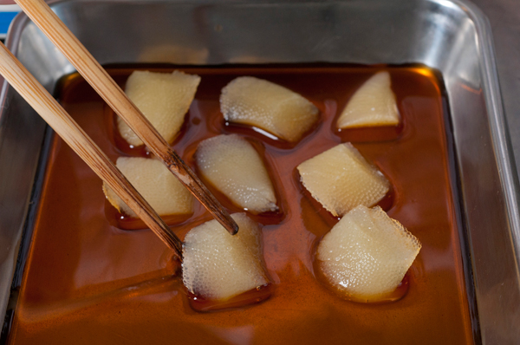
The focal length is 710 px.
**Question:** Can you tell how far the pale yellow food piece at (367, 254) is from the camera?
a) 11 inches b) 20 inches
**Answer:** a

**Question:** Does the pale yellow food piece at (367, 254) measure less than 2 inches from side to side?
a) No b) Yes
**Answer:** b

